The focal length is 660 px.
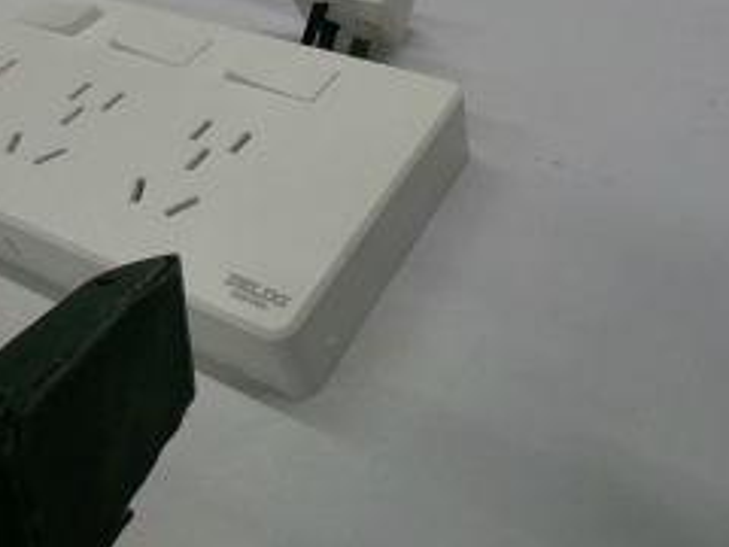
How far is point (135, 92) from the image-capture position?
185 millimetres

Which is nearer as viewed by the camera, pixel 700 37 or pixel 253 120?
pixel 253 120

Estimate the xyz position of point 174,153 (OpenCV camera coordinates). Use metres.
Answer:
(-0.047, -0.030, 0.167)

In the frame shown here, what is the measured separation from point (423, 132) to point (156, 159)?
0.066m

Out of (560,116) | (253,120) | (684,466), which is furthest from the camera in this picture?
(560,116)

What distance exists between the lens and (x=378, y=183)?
0.152 metres

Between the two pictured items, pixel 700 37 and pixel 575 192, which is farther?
pixel 700 37

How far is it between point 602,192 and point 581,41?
7.1 cm

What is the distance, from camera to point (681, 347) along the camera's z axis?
0.463 feet

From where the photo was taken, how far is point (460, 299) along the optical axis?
6.21 inches

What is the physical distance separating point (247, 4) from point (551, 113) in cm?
13.1

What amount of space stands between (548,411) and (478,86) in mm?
112

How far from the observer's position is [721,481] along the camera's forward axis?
0.123 meters

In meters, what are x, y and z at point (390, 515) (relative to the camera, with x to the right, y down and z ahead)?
(0.005, 0.047, 0.130)

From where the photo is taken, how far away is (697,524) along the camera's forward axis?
0.120m

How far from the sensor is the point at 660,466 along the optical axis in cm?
12.7

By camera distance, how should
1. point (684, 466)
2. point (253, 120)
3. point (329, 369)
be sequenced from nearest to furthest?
point (684, 466)
point (329, 369)
point (253, 120)

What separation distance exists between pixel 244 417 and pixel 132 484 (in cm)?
6.5

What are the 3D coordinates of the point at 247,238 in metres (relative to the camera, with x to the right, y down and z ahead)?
(-0.025, -0.008, 0.147)

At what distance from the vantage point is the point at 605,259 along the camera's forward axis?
0.519 feet

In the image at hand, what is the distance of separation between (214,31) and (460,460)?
14.3 cm

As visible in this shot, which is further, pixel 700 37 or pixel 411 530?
pixel 700 37

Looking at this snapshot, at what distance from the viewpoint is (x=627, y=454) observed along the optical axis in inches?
5.10
